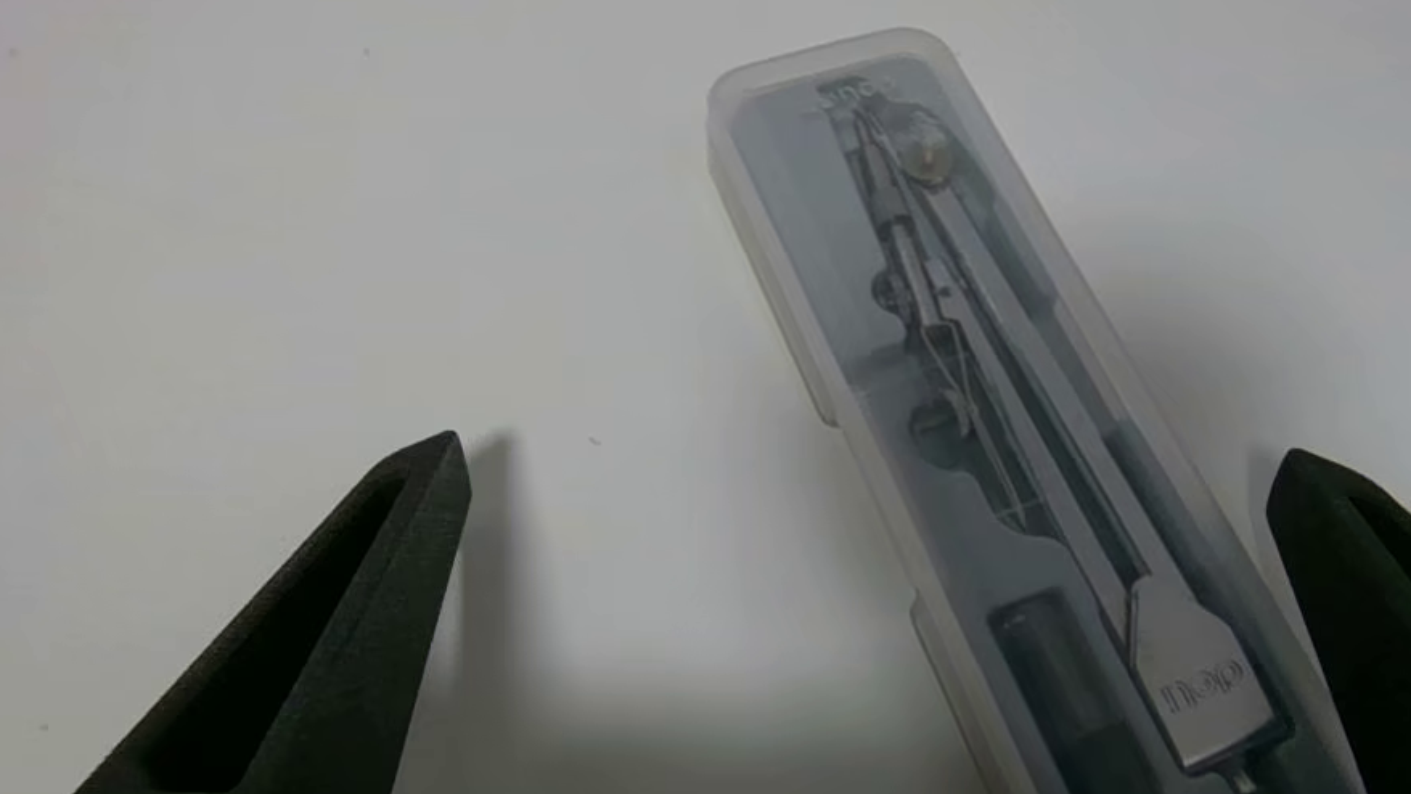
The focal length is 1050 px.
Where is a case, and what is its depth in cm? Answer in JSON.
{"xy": [1135, 693], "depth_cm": 12.5}
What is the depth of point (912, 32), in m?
0.167
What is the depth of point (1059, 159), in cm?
17.1
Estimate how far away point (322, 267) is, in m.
0.155
